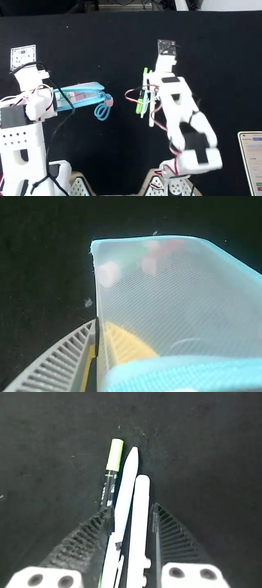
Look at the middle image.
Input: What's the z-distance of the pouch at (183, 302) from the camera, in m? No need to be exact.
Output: 0.21 m
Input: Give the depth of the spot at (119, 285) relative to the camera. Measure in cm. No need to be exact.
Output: 23 cm
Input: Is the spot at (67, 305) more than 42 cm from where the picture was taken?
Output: no
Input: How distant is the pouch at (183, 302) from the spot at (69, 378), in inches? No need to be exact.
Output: 5 in
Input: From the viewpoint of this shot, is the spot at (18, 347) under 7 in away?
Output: no
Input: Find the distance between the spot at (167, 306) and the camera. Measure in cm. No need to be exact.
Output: 20 cm
